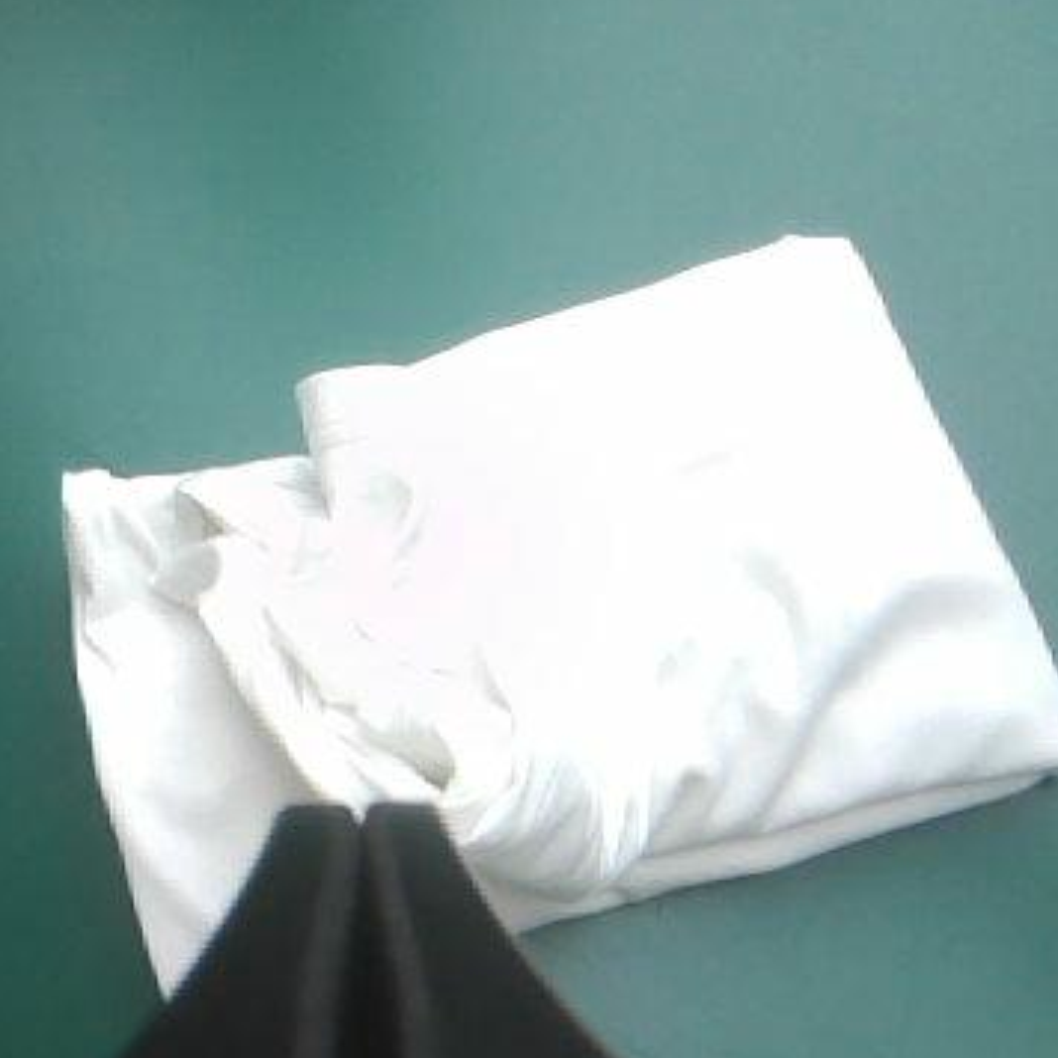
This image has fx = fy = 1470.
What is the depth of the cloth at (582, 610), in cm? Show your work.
Actual span ≈ 26.9 cm
Edges: (97, 751), (976, 496)
Apparent span = √((976 - 97)² + (751 - 496)²) = 915 px
Distance = focal length · actual span / apparent span = 1470 · 26.9 / 915 = 43.2 cm
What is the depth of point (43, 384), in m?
0.47
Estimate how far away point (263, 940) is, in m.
0.09
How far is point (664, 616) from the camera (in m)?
0.43
